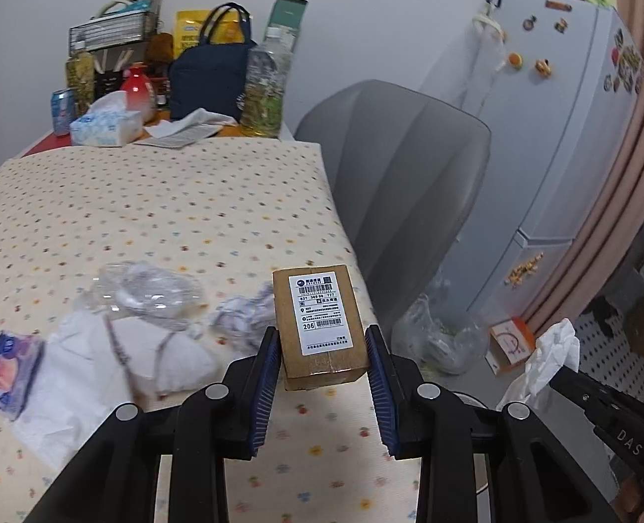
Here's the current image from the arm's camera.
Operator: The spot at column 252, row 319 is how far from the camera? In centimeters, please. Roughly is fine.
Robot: approx. 18 centimeters
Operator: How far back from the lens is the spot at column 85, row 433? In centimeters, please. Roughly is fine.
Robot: approx. 13 centimeters
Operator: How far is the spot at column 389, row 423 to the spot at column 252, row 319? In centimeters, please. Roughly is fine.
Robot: approx. 13 centimeters
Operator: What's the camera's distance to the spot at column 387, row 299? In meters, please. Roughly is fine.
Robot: approx. 0.63 meters
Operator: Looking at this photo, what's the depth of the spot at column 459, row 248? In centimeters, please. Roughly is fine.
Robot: approx. 115 centimeters
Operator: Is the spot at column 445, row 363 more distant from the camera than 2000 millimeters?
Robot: no
